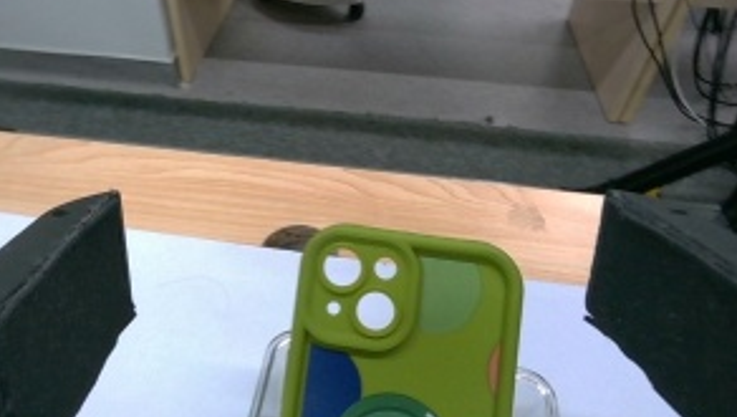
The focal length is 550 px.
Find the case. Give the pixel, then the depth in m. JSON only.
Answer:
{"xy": [402, 360], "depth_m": 0.192}

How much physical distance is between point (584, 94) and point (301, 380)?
5.225 feet

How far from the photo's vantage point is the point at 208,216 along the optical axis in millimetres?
360

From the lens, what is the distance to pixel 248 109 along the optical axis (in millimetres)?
1451

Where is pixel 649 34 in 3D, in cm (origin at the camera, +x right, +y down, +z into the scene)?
(64.7, -40.6, 131.8)

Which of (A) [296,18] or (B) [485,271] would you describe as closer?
(B) [485,271]

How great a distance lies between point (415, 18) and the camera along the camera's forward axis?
184.7 centimetres

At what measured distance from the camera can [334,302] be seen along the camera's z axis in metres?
0.194

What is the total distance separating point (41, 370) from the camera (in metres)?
0.066

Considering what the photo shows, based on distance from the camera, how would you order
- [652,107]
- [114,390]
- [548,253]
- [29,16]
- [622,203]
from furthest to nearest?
[652,107] > [29,16] > [548,253] > [114,390] > [622,203]

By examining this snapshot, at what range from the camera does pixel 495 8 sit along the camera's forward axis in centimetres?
192.6

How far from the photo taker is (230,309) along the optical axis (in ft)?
0.950

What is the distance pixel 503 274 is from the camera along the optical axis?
19.4 centimetres

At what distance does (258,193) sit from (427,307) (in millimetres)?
213

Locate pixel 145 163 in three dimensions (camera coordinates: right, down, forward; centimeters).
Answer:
(-16.6, -3.4, 39.2)

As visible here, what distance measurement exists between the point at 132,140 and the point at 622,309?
1421 mm

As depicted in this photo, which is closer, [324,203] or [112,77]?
[324,203]

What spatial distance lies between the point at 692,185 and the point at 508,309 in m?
1.443
